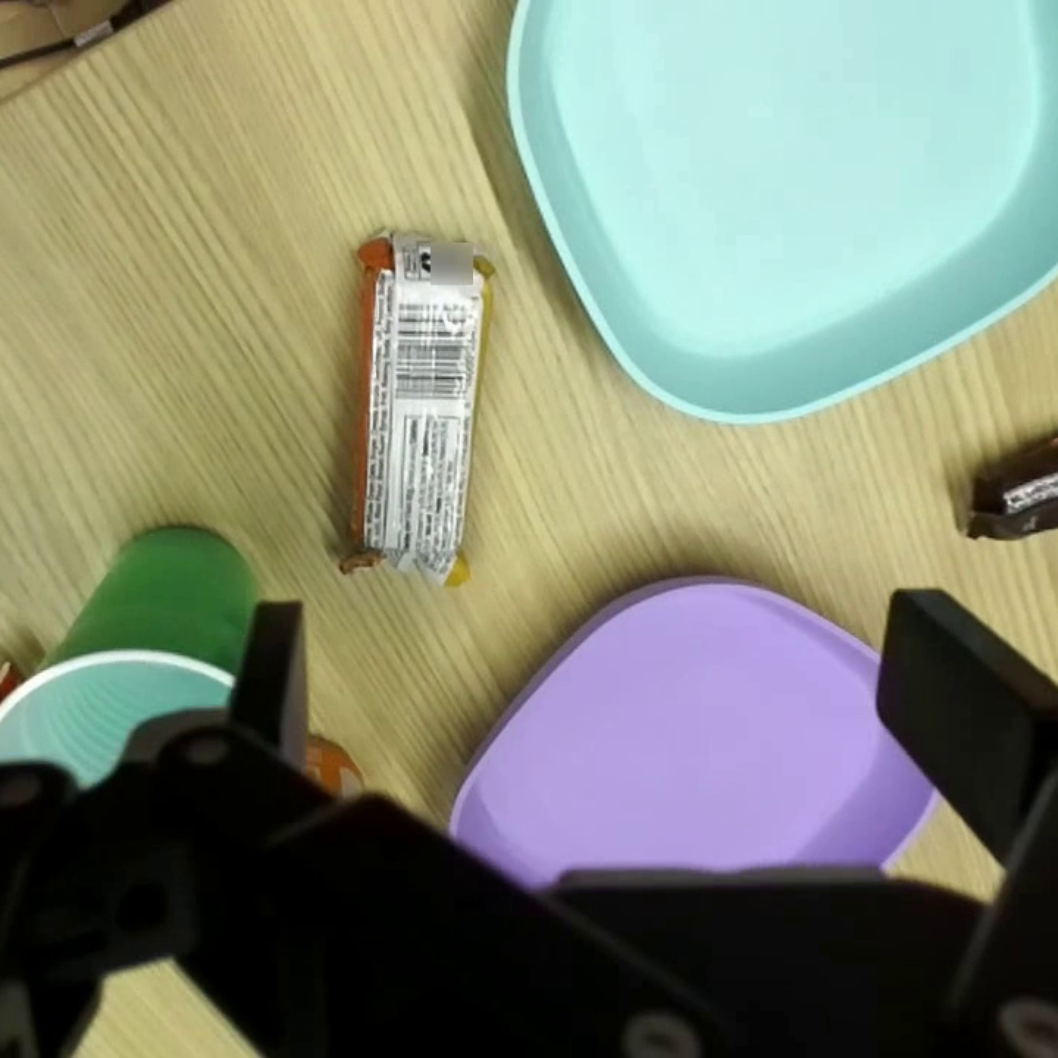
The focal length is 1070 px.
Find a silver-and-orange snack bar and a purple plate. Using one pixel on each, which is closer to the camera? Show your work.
Silver-and-orange snack bar: at (423, 412), depth ~ 36.3 cm
Purple plate: at (691, 733), depth ~ 45.8 cm
Compare the depths: 36.3 < 45.8
Answer: silver-and-orange snack bar
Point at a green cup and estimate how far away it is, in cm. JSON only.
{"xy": [171, 597], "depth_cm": 33.2}
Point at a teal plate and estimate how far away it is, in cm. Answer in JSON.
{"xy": [794, 178], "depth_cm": 36.7}
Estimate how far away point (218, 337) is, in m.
0.373
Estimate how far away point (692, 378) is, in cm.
37.9
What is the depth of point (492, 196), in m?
0.362
